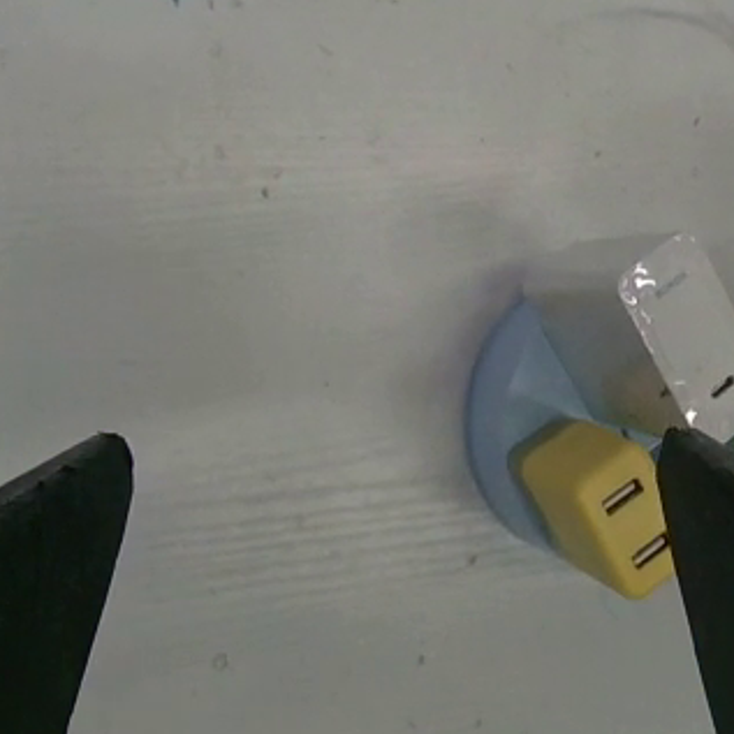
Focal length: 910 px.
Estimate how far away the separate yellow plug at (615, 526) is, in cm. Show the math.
Physical size ≈ 5.3 cm
Endpoints: (564, 424), (648, 592)
Size in the image = √((648 - 564)² + (592 - 424)²) = 188 px
Depth = focal length × physical size / size in the image = 910 × 5.3 / 188 = 25.7 cm
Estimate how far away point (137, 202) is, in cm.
26.4
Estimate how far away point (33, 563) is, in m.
0.111
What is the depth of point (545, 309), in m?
0.284
